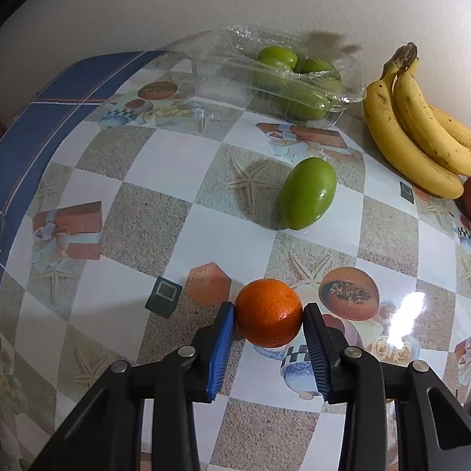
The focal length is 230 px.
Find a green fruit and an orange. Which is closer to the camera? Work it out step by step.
Green fruit: pixel (307, 192), depth: about 14.8 cm
Orange: pixel (267, 307), depth: about 10.9 cm
Compare the depths: 10.9 < 14.8
Closer to the camera: orange
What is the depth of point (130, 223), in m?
0.15
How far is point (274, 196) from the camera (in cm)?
17.8
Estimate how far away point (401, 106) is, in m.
0.17
